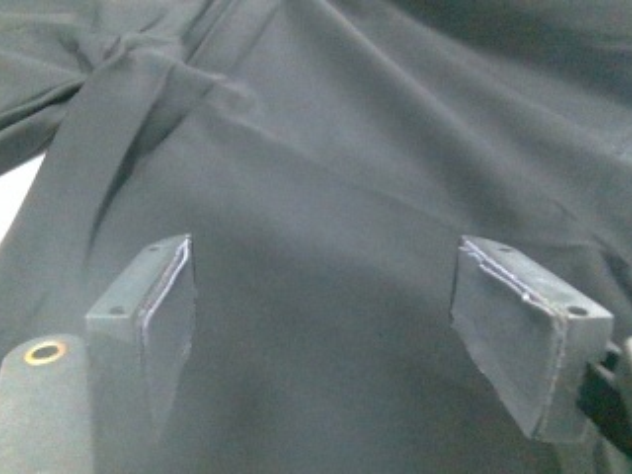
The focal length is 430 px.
the spot at (40, 83) depth from viewpoint (inches):
7
line length the creased shorts at (342, 149) to the spot at (40, 83) (inches):
6
the creased shorts at (342, 149) camera depth (inches):
7
lens-to-spot at (295, 216) distance (inches):
6
depth at the spot at (609, 220) (inches):
6
